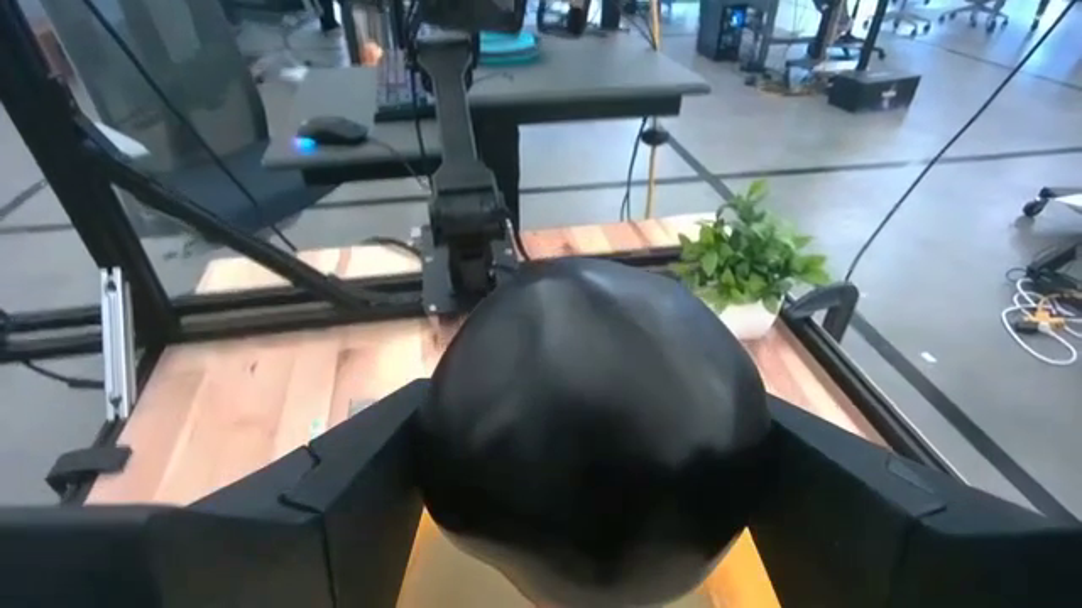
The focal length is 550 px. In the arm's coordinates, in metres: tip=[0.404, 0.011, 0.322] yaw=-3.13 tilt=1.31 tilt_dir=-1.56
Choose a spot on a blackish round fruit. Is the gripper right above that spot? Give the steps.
Blackish round fruit: at (592, 414)
Where the gripper would land: (589, 400)
Gap right in the picture ≈ -0.002 m
Gap up in the picture ≈ -0.026 m
Picture right, in the arm's axes = (cos(yaw), sin(yaw)) = (cos(-3.13), sin(-3.13)) = (-1.000, -0.012)
Picture up, in the arm's axes = (-sin(yaw), cos(yaw)) = (0.012, -1.000)
Move = gap right × picture right + gap up × picture up = -0.002 × (-1.000, -0.012) + (-0.026) × (0.012, -1.000) = (0.002, 0.026) m
Target = tip + move = (0.404, 0.011) + (0.002, 0.026) = (0.406, 0.037) m
Distance to move = √(0.002² + 0.026²) = 0.026 m
Lined up (within 0.02 m)? 0.026 ≥ 0.02, so no
